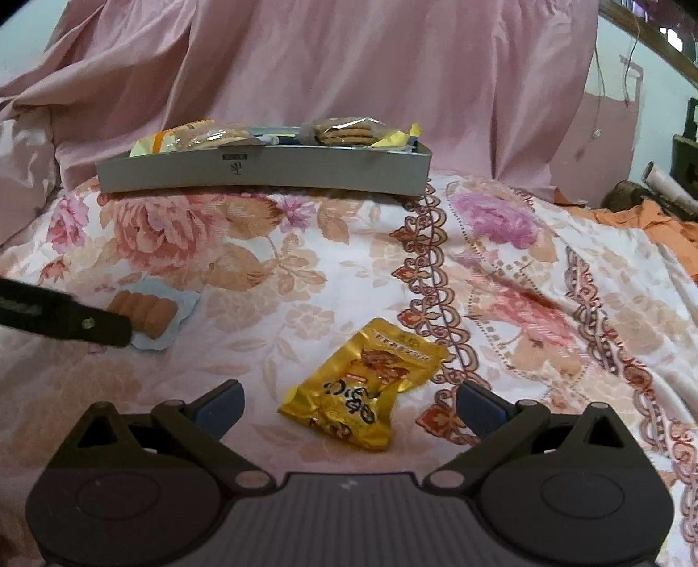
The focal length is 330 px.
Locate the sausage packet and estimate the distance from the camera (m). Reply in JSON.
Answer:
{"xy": [153, 317], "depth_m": 0.216}

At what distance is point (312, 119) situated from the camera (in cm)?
50.7

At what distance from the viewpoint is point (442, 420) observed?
0.166m

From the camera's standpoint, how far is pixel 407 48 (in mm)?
449

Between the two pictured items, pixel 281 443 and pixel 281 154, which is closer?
pixel 281 443

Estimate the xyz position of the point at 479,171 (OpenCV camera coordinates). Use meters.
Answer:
(0.253, -0.221, 0.582)

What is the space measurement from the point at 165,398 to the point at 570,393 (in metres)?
0.268

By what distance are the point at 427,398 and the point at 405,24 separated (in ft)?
1.811

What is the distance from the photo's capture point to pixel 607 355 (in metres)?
0.211

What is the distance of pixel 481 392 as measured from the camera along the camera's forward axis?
4.20 inches

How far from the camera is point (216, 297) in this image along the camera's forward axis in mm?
252

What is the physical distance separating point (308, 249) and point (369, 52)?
0.381 meters

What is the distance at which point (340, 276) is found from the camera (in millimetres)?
283

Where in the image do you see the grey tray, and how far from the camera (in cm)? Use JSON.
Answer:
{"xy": [267, 174], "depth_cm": 26.9}

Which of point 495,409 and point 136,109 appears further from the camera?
point 136,109

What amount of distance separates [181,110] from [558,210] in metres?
0.623

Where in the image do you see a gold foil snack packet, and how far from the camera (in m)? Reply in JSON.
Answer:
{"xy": [363, 391], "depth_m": 0.180}

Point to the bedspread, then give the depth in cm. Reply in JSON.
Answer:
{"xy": [504, 306], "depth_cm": 25.6}

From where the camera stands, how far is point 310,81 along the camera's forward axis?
479 millimetres

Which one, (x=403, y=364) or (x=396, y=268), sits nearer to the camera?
(x=403, y=364)

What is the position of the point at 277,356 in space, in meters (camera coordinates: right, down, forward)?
(-0.047, 0.047, 0.211)
